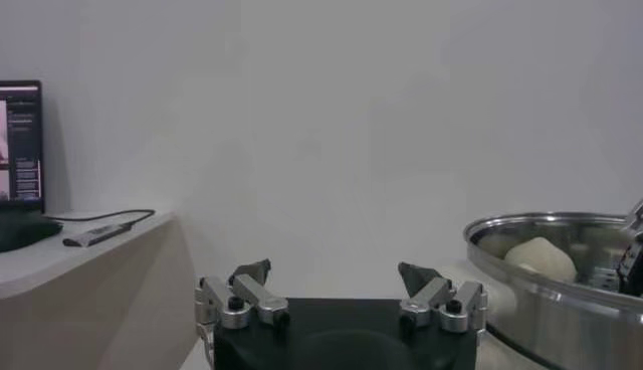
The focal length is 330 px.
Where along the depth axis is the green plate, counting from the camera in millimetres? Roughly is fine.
no green plate visible
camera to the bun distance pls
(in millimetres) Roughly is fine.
396
